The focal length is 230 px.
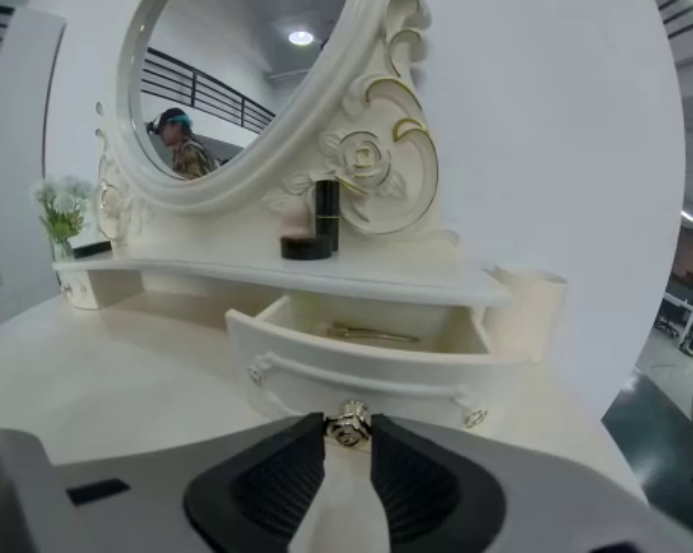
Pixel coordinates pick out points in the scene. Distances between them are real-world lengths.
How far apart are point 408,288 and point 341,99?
23.7cm

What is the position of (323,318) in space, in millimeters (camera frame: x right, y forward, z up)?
(-23, 229, -43)

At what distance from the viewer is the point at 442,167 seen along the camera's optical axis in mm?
247

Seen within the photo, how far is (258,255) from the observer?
0.24 m

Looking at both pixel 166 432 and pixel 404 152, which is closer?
pixel 166 432

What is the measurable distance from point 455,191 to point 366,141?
118 millimetres

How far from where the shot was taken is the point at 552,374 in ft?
0.59

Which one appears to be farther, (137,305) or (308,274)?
(137,305)

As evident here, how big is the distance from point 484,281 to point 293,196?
240 mm

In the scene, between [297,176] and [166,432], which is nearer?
[166,432]

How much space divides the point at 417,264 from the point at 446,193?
0.11m

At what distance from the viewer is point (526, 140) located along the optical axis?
0.22 metres

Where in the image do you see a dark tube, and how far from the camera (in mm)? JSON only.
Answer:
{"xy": [325, 205], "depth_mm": 243}

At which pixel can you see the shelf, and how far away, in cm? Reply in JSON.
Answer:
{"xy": [237, 279], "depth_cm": 18.5}

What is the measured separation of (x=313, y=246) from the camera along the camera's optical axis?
215mm

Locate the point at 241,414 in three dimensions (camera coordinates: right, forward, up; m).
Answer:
(-0.082, 0.148, -0.105)

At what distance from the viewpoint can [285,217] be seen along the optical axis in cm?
29.0

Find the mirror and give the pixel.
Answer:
(237, 59)

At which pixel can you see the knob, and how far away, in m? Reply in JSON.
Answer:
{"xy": [348, 428], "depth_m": 0.094}

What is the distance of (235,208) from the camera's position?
31.0cm

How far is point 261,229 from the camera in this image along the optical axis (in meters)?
0.31
